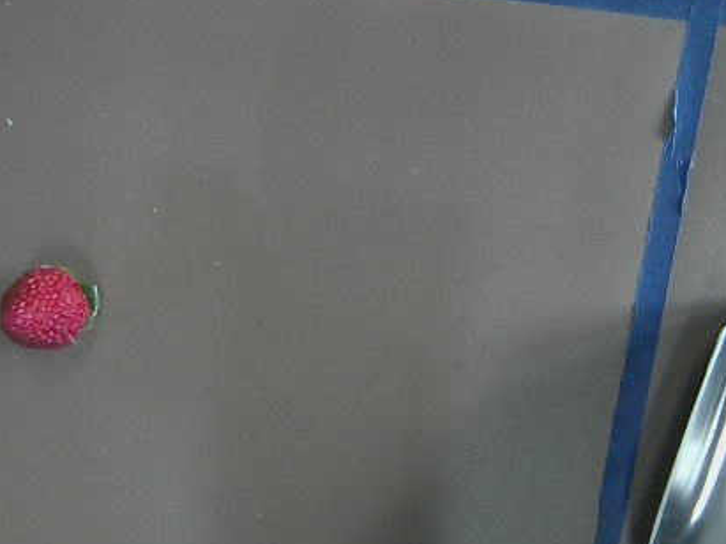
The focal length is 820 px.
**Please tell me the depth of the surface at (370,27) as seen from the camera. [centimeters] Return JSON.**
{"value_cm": 29.4}

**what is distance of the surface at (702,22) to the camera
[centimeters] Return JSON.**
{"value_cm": 27.9}

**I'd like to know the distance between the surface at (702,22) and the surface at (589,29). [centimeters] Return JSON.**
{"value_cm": 3.8}

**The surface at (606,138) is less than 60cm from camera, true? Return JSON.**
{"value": true}

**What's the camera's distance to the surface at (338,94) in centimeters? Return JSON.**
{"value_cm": 29.8}

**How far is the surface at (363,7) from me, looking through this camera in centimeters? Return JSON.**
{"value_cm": 29.3}

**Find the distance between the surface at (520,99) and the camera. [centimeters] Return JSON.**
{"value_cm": 29.0}

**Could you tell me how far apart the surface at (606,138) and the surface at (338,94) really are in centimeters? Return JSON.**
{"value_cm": 9.7}

